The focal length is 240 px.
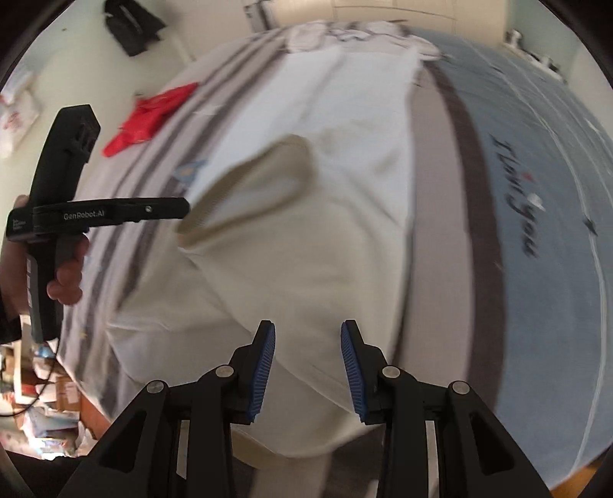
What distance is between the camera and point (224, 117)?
0.327 meters

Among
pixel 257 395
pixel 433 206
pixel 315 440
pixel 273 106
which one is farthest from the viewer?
pixel 273 106

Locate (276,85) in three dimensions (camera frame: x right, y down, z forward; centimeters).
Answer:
(-5.1, -32.6, 34.1)

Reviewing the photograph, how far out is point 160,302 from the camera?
0.669 feet

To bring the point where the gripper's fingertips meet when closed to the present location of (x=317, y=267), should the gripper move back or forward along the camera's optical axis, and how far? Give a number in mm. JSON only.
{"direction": "forward", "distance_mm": 52}

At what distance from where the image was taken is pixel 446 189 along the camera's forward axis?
19.7 centimetres

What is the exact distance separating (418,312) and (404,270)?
0.035 m

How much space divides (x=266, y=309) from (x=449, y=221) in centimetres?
17.7

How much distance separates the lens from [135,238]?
26.6 centimetres

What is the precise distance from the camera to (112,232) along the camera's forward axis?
288mm

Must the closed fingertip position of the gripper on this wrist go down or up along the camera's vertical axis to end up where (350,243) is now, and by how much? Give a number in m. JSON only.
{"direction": "up", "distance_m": 0.052}

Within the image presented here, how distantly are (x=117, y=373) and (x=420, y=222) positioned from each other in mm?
363

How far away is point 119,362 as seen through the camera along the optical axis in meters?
0.195

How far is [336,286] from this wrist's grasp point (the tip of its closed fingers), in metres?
0.053

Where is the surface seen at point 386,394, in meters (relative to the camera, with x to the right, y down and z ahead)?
(0.028, 0.044, 0.068)

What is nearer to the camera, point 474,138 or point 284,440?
point 284,440

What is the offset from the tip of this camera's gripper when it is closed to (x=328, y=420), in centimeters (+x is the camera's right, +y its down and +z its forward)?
(1.6, 7.4, 1.1)

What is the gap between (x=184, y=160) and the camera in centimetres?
30.3

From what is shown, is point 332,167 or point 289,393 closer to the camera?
point 289,393

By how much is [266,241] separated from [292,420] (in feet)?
0.475

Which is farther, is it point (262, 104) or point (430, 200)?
point (262, 104)

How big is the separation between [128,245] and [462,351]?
0.400m

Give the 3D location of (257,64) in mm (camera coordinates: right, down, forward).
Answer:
(-117, -496, 423)

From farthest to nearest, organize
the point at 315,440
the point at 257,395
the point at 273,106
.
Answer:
the point at 273,106 > the point at 315,440 > the point at 257,395

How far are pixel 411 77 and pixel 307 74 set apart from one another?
19.2 centimetres

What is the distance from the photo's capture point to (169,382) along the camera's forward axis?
172mm

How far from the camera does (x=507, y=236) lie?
165 millimetres
